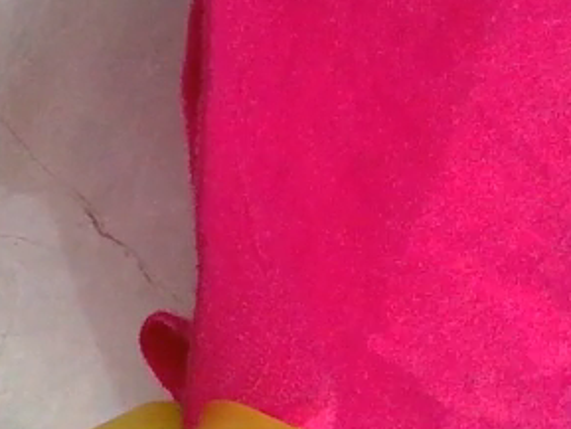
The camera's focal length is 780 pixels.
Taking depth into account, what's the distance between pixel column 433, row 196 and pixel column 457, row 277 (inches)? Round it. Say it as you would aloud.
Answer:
one inch
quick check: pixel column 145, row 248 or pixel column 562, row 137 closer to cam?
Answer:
pixel column 145, row 248
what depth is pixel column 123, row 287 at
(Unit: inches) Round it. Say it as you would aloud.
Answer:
six inches
